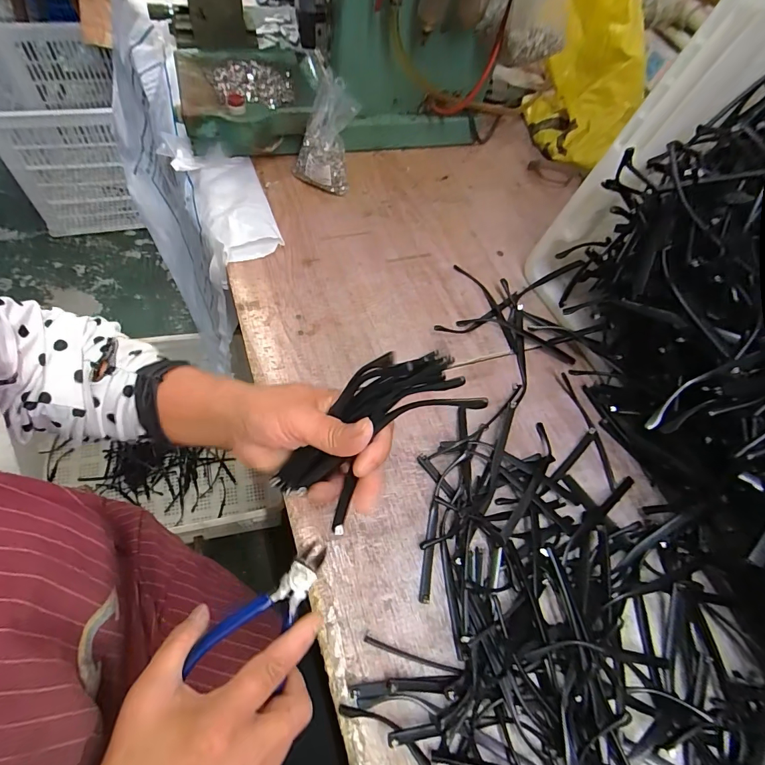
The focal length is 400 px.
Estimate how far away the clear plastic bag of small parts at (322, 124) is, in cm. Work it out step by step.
Edge pixels: (318, 54), (343, 195)
Physical size ≈ 18.0 cm
Size in the image = √((343 - 318)² + (195 - 54)²) = 143 px
Depth = focal length × physical size / size in the image = 400 × 18.0 / 143 = 50.3 cm
